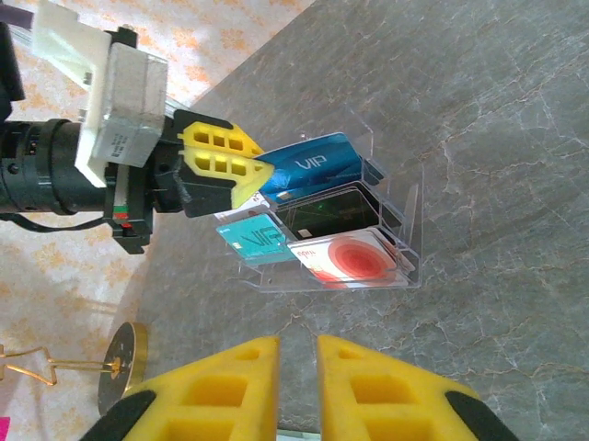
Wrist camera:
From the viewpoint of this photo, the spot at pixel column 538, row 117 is 0.24 m away.
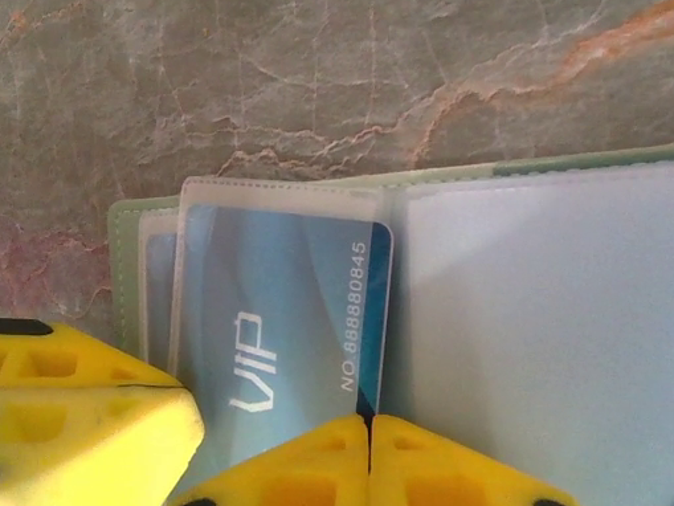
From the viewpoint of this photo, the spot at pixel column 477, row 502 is 0.07 m away.
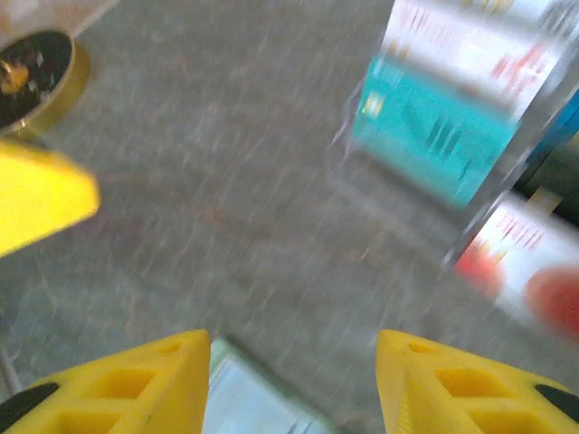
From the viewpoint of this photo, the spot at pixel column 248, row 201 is 0.27 m away.
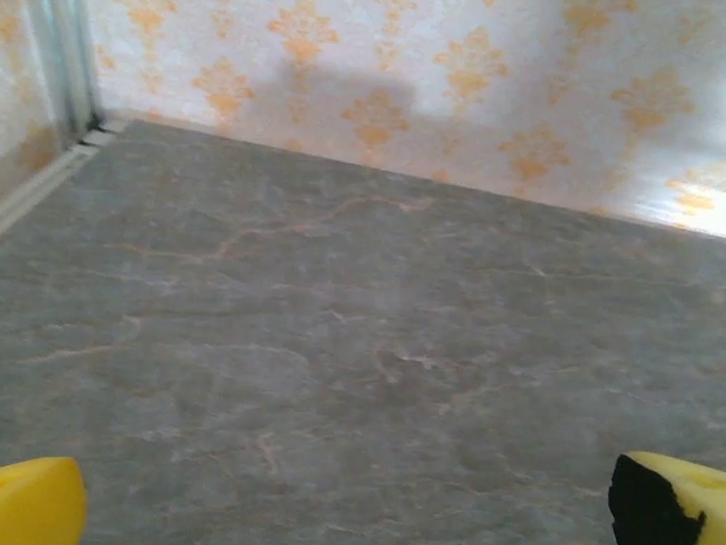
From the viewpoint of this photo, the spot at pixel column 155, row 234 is 0.38 m away.
